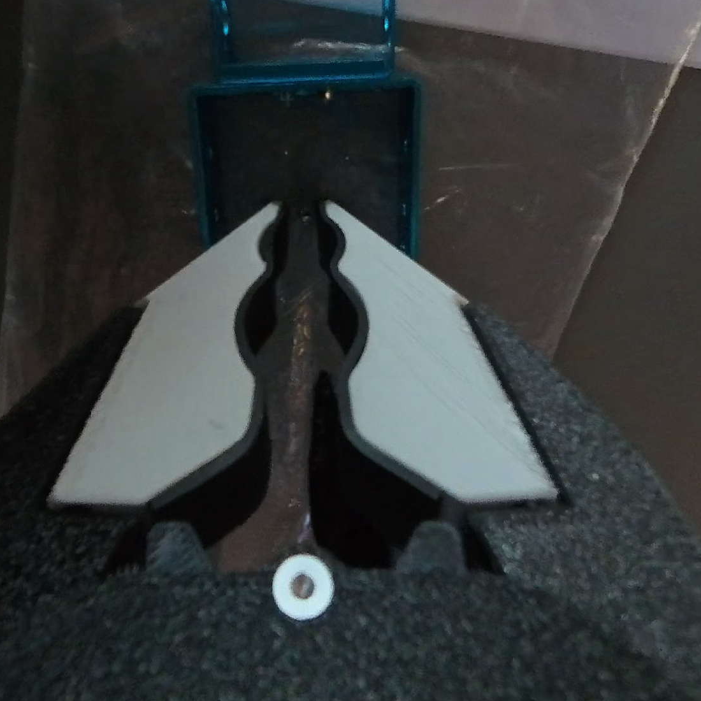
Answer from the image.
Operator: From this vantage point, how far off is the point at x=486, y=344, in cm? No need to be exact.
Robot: 9 cm
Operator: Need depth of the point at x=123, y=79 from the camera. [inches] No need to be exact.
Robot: 5 in
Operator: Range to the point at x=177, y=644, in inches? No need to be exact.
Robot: 2 in
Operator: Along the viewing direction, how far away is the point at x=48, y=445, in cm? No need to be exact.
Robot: 7 cm
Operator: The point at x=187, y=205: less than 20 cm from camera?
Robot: yep
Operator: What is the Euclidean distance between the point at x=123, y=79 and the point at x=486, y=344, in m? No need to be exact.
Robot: 0.12 m
